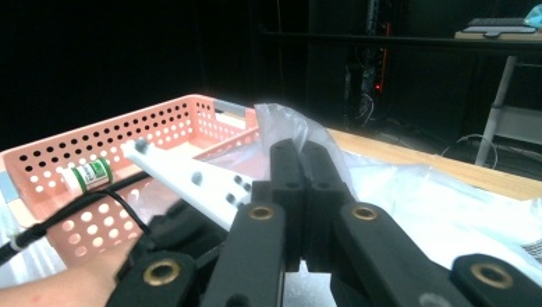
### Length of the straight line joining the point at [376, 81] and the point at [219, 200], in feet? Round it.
7

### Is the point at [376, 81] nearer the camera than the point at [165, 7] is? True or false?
false

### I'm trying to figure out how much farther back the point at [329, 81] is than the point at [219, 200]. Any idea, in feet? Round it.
5

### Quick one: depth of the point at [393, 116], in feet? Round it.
7

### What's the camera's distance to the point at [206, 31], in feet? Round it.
5

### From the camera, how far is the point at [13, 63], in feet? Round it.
3

